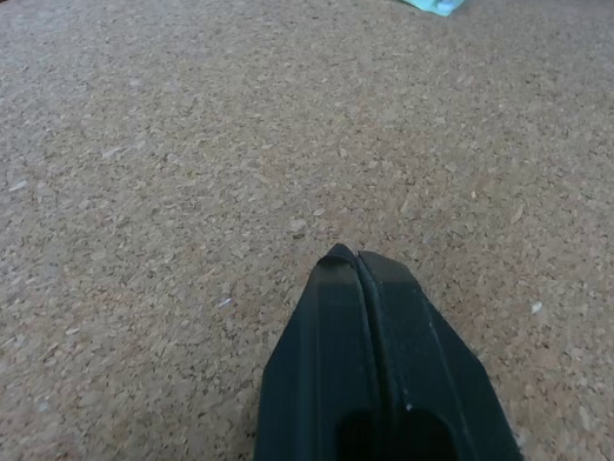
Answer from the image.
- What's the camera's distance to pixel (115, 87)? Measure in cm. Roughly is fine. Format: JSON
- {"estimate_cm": 16}
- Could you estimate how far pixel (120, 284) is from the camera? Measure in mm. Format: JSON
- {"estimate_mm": 105}
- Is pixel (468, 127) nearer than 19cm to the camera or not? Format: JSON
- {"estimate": true}
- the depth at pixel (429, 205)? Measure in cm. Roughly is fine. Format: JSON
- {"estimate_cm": 12}
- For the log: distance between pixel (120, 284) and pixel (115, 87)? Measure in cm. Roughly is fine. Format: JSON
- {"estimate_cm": 8}
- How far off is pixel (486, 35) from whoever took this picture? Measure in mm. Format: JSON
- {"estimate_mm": 179}
